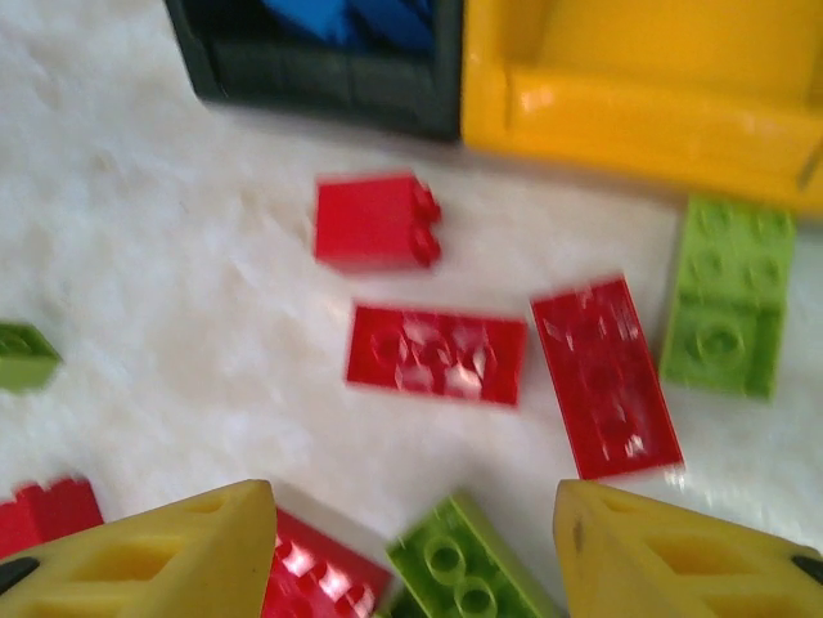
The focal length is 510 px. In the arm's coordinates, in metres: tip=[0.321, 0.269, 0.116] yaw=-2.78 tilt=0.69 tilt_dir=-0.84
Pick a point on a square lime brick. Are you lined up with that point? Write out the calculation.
Square lime brick: pixel (30, 359)
Going straight down, the gripper lands at: (491, 456)
Gap right in the image ≈ -0.214 m
Gap up in the image ≈ 0.041 m
Image right, in the arm's axes = (cos(yaw), sin(yaw)) = (cos(-2.78), sin(-2.78)) = (-0.935, -0.354)
Image up, in the arm's axes = (-sin(yaw), cos(yaw)) = (0.354, -0.935)
Move = gap right · image right + gap up · image up = -0.214 · (-0.935, -0.354) + 0.041 · (0.354, -0.935) = (0.215, 0.037) m
Goal = tip + move = (0.321, 0.269) + (0.215, 0.037) = (0.536, 0.306) m
Length of the move = √(0.215² + 0.037²) = 0.218 m
Lined up (within 0.02 m)? 0.218 ≥ 0.02, so no
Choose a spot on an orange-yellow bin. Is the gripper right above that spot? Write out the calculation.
Orange-yellow bin: pixel (689, 93)
Going straight down, the gripper lands at: (491, 456)
Gap right in the image ≈ 0.069 m
Gap up in the image ≈ 0.109 m
Image right, in the arm's axes = (cos(yaw), sin(yaw)) = (cos(-2.78), sin(-2.78)) = (-0.935, -0.354)
Image up, in the arm's axes = (-sin(yaw), cos(yaw)) = (0.354, -0.935)
Move = gap right · image right + gap up · image up = 0.069 · (-0.935, -0.354) + 0.109 · (0.354, -0.935) = (-0.026, -0.126) m
Goal = tip + move = (0.321, 0.269) + (-0.026, -0.126) = (0.295, 0.143) m
Length of the move = √((-0.026)² + (-0.126)²) = 0.129 m
Lined up (within 0.02 m)? 0.129 ≥ 0.02, so no
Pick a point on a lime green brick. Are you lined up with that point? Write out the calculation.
Lime green brick: pixel (727, 318)
Going straight down, the gripper lands at: (491, 456)
Gap right in the image ≈ 0.079 m
Gap up in the image ≈ 0.045 m
Image right, in the arm's axes = (cos(yaw), sin(yaw)) = (cos(-2.78), sin(-2.78)) = (-0.935, -0.354)
Image up, in the arm's axes = (-sin(yaw), cos(yaw)) = (0.354, -0.935)
Move = gap right · image right + gap up · image up = 0.079 · (-0.935, -0.354) + 0.045 · (0.354, -0.935) = (-0.058, -0.070) m
Goal = tip + move = (0.321, 0.269) + (-0.058, -0.070) = (0.263, 0.199) m
Length of the move = √((-0.058)² + (-0.070)²) = 0.091 m
Lined up (within 0.02 m)? 0.091 ≥ 0.02, so no
